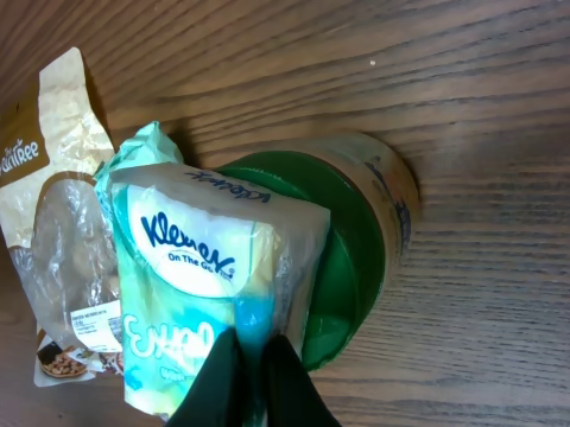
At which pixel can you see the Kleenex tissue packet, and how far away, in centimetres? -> [204, 285], 8.5 centimeters
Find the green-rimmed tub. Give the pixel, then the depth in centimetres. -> [365, 225], 10.6 centimeters
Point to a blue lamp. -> blue lamp not found
